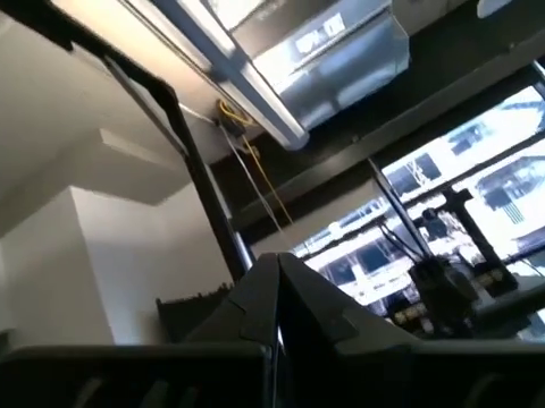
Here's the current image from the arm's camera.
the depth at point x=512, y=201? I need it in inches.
Maybe 129 inches.
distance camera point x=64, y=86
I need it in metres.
Roughly 2.30 metres.
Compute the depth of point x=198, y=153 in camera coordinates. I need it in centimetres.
Looks like 93 centimetres.
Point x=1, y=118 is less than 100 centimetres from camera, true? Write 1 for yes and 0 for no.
0
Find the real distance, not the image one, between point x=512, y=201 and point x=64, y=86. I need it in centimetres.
About 362 centimetres apart.
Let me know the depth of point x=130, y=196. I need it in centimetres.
Roughly 361 centimetres from the viewpoint.
